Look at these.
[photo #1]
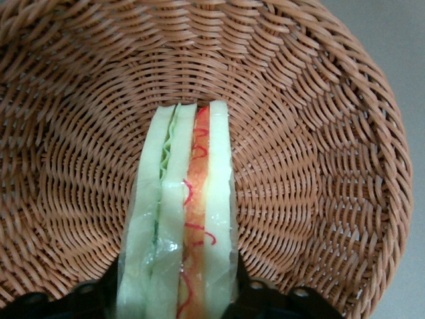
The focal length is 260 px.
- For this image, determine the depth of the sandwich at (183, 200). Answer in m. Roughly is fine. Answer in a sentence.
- That's 0.14 meters.
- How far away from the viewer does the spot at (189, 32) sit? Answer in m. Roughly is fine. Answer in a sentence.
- It's roughly 0.17 meters from the lens.
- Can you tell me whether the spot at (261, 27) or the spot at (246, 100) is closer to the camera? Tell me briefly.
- the spot at (261, 27)
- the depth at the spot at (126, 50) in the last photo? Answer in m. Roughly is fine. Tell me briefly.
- Maybe 0.17 meters.
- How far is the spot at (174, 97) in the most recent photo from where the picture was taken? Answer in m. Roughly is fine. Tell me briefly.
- About 0.19 meters.
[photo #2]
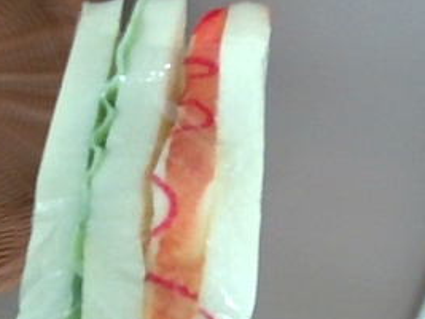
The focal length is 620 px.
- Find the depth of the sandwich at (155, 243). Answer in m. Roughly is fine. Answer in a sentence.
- I'd say 0.11 meters.
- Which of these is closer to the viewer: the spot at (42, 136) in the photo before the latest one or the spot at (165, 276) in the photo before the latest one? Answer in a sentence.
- The spot at (165, 276) in the photo before the latest one sits closer.
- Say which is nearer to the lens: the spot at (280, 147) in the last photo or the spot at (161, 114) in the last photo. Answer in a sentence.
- The spot at (161, 114) in the last photo is closer to the camera.
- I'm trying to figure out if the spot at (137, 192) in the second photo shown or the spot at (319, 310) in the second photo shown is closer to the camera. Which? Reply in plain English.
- Going with the spot at (137, 192) in the second photo shown.
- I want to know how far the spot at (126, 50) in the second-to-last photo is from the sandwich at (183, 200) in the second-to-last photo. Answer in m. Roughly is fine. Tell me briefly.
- Roughly 0.11 meters in a straight line.
